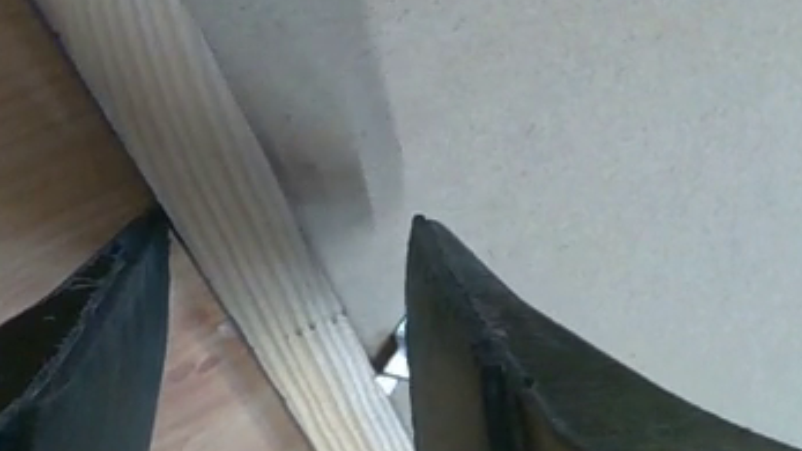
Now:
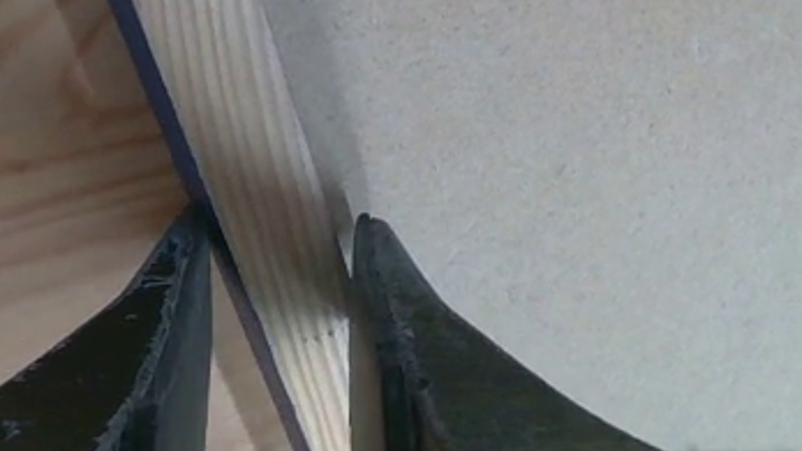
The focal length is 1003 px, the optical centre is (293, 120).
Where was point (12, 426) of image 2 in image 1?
on the gripper
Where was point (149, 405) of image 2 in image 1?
on the gripper
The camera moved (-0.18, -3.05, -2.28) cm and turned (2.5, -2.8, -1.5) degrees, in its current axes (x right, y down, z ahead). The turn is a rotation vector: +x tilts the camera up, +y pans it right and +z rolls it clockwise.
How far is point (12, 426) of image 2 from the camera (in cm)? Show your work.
Match in image 1: it moves with the camera, so can't triangulate
Depth by eye ~ 7.3 cm
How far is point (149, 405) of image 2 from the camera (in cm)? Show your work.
Match in image 1: it moves with the camera, so can't triangulate
Depth by eye ~ 8.0 cm
